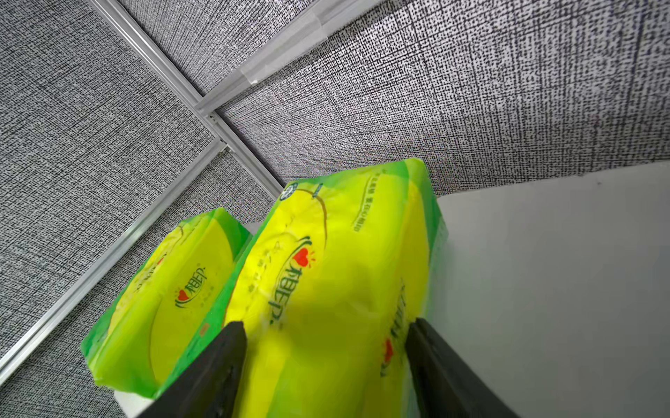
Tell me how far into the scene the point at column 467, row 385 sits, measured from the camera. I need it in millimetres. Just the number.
64
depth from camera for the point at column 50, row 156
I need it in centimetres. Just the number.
46.0
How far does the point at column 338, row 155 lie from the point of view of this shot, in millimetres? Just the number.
513
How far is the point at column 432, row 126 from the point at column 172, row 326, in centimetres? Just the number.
36.2
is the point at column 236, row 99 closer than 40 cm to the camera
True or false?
false
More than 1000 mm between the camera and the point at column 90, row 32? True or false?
false
